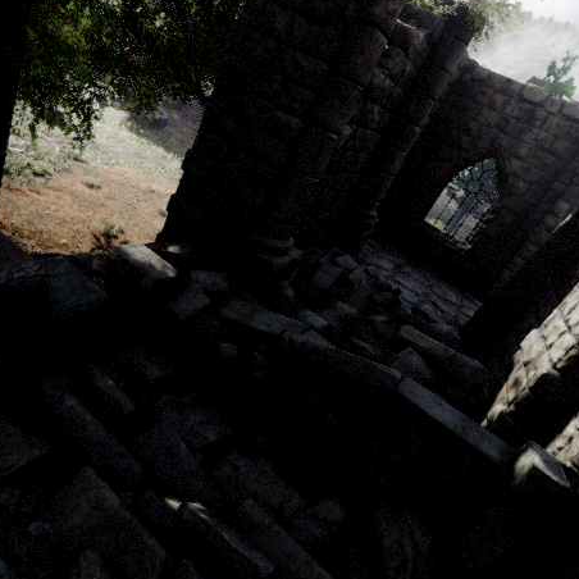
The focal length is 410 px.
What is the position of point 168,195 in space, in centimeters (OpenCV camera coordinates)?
(-370, -288, 1206)

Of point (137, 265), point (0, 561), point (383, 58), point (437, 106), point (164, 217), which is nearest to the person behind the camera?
point (0, 561)

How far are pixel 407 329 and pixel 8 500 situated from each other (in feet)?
17.5

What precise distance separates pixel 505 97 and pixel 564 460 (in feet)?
39.6

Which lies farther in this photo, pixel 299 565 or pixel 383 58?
pixel 383 58

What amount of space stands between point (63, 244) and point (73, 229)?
0.65m

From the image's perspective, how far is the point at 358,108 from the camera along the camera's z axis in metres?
7.07

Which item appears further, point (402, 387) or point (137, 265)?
point (137, 265)

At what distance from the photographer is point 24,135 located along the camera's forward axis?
10.6 meters

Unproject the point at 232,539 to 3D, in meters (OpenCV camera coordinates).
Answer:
(-0.39, 1.64, 2.75)

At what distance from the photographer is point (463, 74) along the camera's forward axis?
12.7 metres

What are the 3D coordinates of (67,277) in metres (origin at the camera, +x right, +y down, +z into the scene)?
(-2.28, -0.13, 4.02)

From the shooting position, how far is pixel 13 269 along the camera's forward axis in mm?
3070

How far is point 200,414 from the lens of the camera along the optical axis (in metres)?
4.41

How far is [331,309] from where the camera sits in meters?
6.62

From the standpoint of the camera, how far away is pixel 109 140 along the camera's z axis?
13.9 metres

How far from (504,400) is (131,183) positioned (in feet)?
34.3

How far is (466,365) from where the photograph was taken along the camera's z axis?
6475 mm

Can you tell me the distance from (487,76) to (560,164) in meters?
3.40

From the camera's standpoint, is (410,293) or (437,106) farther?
(437,106)

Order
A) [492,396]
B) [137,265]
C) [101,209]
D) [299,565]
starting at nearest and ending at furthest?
[299,565]
[137,265]
[492,396]
[101,209]

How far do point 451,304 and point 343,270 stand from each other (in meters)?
5.25

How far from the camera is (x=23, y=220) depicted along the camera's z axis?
23.8ft
